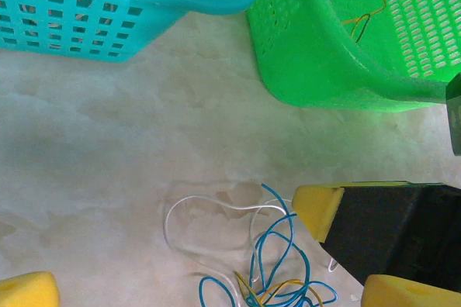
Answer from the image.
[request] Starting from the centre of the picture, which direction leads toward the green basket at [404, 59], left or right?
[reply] right
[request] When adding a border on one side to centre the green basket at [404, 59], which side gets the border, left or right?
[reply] right
